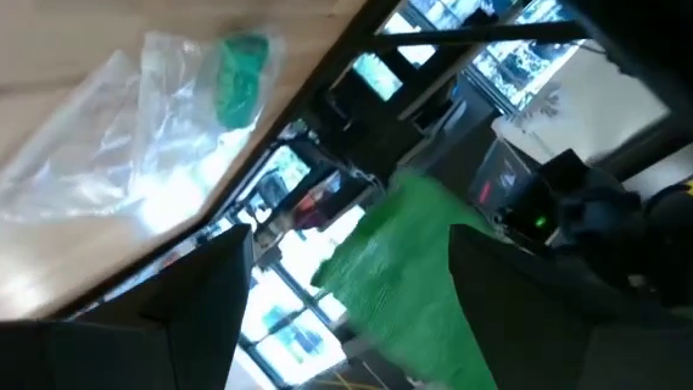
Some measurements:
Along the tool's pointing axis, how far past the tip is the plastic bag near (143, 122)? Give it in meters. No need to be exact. 0.20 metres.
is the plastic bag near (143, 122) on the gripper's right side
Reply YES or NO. NO.
